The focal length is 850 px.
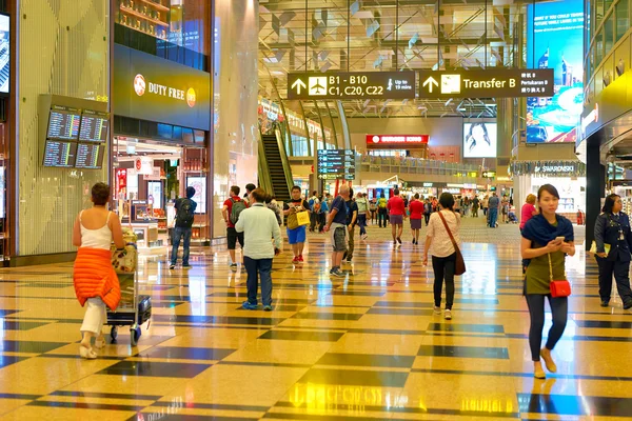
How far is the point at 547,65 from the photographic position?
39.2 meters

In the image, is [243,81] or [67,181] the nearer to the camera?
[67,181]

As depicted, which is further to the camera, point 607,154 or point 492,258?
point 607,154

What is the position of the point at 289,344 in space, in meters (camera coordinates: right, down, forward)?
(-0.26, 1.28, 8.12)

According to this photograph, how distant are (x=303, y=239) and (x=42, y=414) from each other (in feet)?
41.4

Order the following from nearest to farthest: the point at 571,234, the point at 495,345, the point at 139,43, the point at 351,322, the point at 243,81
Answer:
1. the point at 571,234
2. the point at 495,345
3. the point at 351,322
4. the point at 139,43
5. the point at 243,81

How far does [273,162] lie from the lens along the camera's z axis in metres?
40.6

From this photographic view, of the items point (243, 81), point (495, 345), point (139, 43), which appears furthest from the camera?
point (243, 81)

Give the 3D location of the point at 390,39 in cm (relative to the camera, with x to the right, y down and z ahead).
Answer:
(375, -864, 4312)

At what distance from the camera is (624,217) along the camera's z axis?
11.1 meters

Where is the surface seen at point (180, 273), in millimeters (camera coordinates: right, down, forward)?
(-2461, 1139, 15523)

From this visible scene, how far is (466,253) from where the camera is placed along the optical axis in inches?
869

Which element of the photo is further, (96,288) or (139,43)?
(139,43)

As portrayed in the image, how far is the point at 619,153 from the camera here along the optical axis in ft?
76.6

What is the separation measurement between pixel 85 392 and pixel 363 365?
228 cm

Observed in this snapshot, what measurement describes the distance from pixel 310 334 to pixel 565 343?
2.52 meters

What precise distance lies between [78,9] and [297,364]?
13.3 m

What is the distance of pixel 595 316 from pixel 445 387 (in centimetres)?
461

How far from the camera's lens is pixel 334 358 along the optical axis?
7453 millimetres

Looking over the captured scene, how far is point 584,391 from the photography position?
626 cm

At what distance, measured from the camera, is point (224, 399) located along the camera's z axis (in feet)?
19.5

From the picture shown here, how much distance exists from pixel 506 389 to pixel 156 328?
412 cm

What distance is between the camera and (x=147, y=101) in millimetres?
20922
